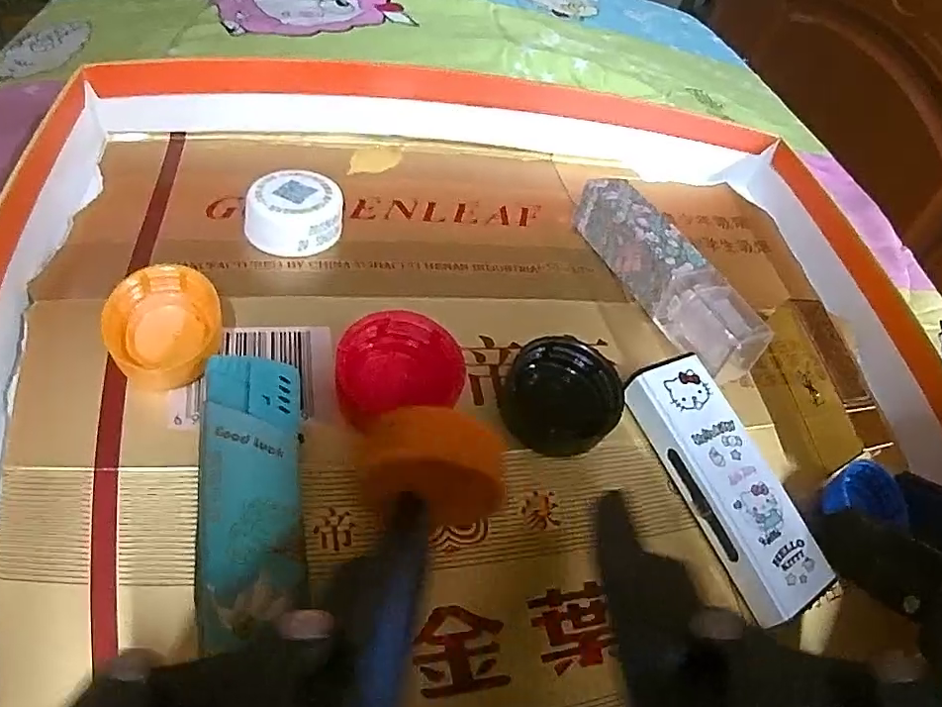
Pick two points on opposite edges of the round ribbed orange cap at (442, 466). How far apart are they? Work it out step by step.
Physical span ≈ 3.0 cm
Edge pixels: (354, 466), (505, 466)
Span in pixels = 505 - 354 = 151 px
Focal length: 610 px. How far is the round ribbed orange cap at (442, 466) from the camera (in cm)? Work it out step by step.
Distance = focal length * physical span / span in pixels = 610 * 3.0 / 151 = 12.1 cm
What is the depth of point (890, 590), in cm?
12.6
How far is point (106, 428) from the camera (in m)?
0.116
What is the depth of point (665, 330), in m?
0.183
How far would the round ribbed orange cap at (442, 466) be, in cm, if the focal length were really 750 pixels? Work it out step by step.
Distance = focal length * physical span / span in pixels = 750 * 3.0 / 151 = 14.9 cm
